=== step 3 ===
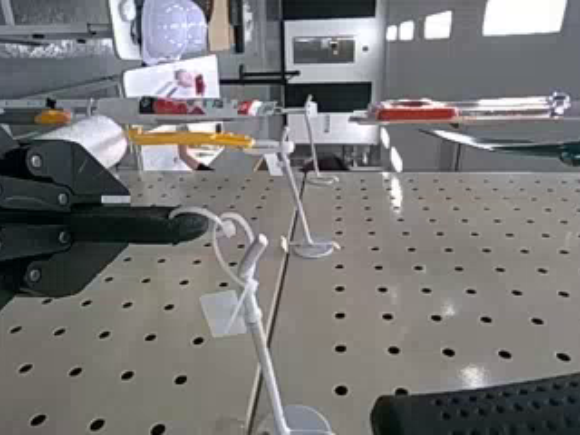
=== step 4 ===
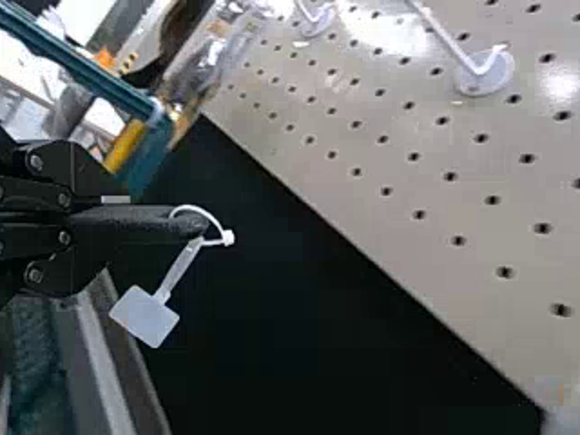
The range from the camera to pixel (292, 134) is 33.9 cm.
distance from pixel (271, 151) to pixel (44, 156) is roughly 24.0 cm
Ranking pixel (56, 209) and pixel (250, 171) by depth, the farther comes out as pixel (250, 171).
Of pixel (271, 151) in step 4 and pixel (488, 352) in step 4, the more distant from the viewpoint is pixel (271, 151) in step 4.
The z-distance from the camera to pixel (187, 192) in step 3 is 45.8 cm.
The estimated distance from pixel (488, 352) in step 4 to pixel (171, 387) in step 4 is 32.3 cm.
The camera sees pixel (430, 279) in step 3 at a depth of 27.7 cm.
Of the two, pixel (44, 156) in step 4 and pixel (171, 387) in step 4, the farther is pixel (171, 387) in step 4.
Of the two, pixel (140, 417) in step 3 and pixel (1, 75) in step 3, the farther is pixel (1, 75) in step 3.
